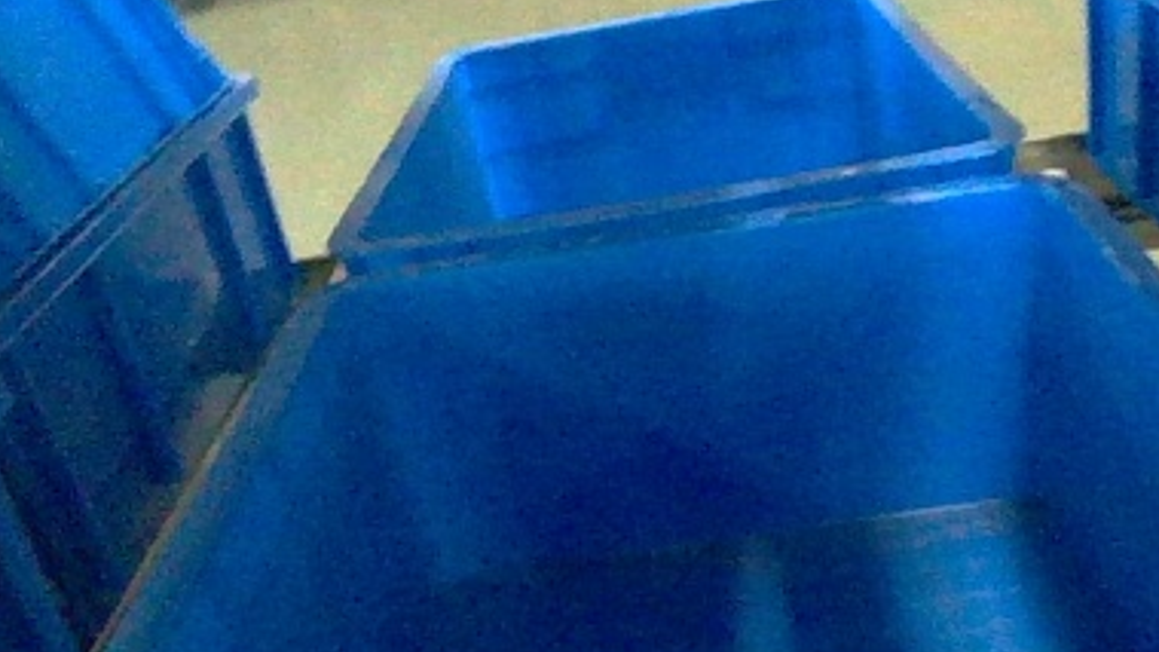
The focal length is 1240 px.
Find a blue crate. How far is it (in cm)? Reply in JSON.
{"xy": [527, 123], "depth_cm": 90.7}
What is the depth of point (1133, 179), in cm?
85.0
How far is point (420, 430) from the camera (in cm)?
55.7
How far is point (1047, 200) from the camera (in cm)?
49.8
